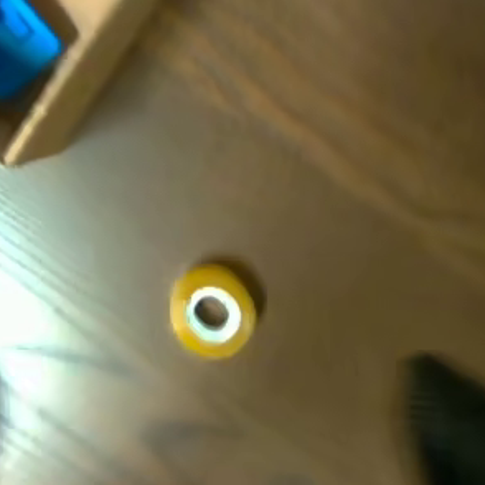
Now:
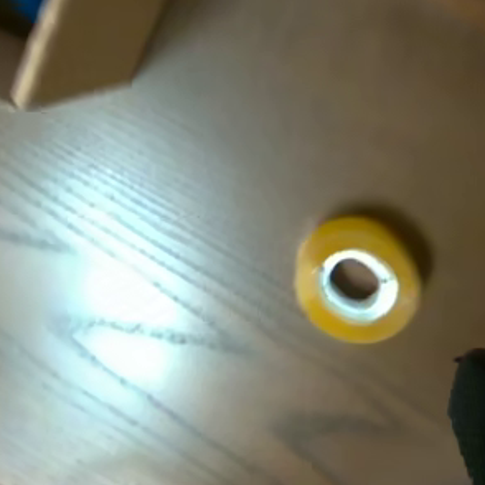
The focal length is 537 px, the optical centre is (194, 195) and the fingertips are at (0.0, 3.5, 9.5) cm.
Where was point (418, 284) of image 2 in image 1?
[254, 316]
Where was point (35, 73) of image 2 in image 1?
[24, 144]
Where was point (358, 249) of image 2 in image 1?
[216, 289]
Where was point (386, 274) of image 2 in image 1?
[234, 308]
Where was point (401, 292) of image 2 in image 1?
[243, 321]
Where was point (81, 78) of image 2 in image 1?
[41, 149]
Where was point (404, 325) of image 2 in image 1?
[243, 345]
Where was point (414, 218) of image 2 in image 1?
[255, 270]
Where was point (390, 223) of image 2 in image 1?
[238, 272]
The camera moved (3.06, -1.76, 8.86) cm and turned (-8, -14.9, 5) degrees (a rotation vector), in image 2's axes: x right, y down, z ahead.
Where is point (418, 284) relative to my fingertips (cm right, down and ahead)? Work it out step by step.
Match in image 1: (254, 316)
Lens distortion: small
Without the rotation = (254, 316) rotated by (8, 14.9, -5) degrees = (408, 232)
Shift in y = 232 - 284 = -52 px
Pixels from centre = 232 - 195 = 37 px
Depth = (focal length × move down - pixels from centre × move ahead) / shift = (537 × (-1.76) - 37 × 8.86) / (-52) = (-945.12 - 327.82) / (-52) = -1272.94 / (-52) = 24.5 cm
Right of the camera = (x - centre x) × depth / focal length = (418 - 194) × 24.5 / 537 = 10.2 cm
Down from the camera = (y - centre y) × depth / focal length = (284 - 195) × 24.5 / 537 = 4.1 cm
Offset = (right, down, depth) - fingertips = (10.2, 4.1, 24.5) - (0.0, 3.5, 9.5) = (10.2, 0.6, 15.0) cm
Would the fingertips close on that exact spot? no
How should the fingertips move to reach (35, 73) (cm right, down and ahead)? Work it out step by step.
Match in image 1: (24, 144)
Lens distortion: small
Without the rotation = (24, 144) rotated by (8, 14.9, -5) degrees = (160, 80)
Shift in x = 160 - 35 = 125 px
Pixels from centre = 160 - 194 = -34 px
Depth = (focal length × move right - pixels from centre × move ahead) / shift = (537 × 3.06 - (-34) × 8.86) / 125 = (1643.22 - (-301.24)) / 125 = 1944.46 / 125 = 15.6 cm
Right of the camera = (x - centre x) × depth / focal length = (35 - 194) × 15.6 / 537 = -4.6 cm
Down from the camera = (y - centre y) × depth / focal length = (73 - 195) × 15.6 / 537 = -3.5 cm
Offset = (right, down, depth) - fingertips = (-4.6, -3.5, 15.6) - (0.0, 3.5, 9.5) = (-4.6, -7.0, 6.1) cm
Would the fingertips close on that exact spot? no
